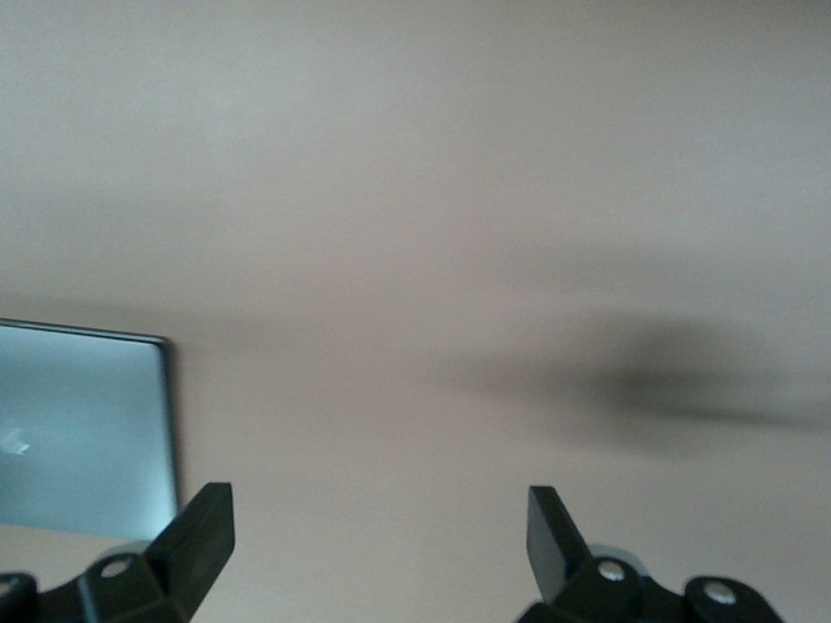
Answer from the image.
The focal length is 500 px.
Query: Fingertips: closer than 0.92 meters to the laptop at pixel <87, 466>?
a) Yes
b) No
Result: a
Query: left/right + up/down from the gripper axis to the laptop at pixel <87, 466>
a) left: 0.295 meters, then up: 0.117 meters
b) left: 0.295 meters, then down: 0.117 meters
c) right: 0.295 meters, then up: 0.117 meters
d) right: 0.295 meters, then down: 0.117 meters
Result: b
